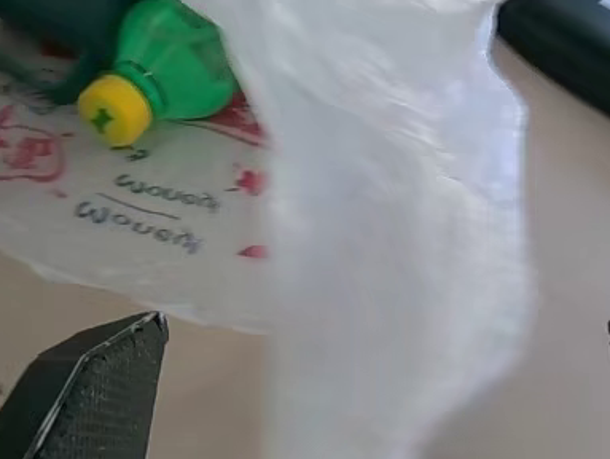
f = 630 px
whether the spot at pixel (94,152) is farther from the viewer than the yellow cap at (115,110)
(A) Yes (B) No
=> A
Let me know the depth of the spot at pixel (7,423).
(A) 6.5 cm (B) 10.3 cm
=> A
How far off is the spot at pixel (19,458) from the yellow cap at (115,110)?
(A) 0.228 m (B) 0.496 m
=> A
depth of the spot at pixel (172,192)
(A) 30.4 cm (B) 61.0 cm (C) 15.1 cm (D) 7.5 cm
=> A
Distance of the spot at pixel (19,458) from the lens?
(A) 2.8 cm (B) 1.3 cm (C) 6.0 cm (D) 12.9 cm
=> C
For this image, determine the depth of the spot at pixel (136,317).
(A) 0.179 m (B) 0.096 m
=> B
